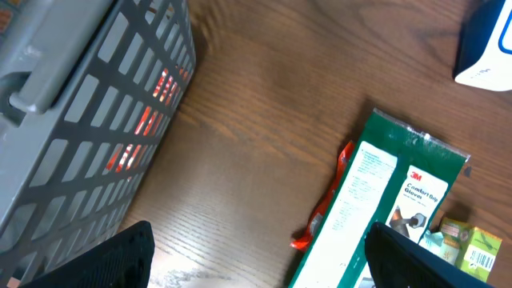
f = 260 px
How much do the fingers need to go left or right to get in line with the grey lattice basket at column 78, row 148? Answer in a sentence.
The arm's lateral step to align the jaws with the grey lattice basket is 10.5 centimeters to the left.
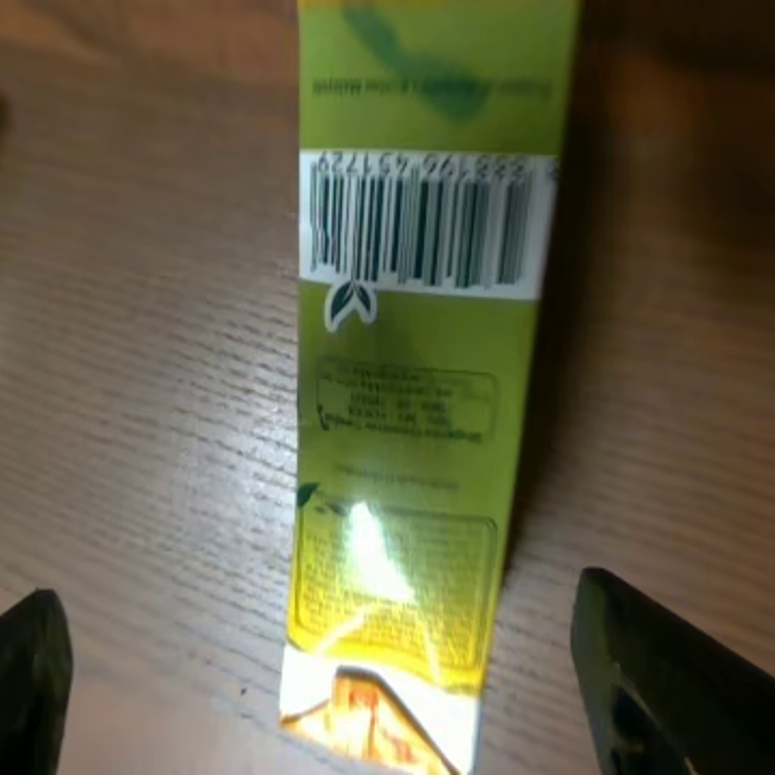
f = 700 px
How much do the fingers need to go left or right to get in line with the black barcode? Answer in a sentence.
The arm's lateral step to align the jaws with the black barcode is 2.0 centimeters to the right.
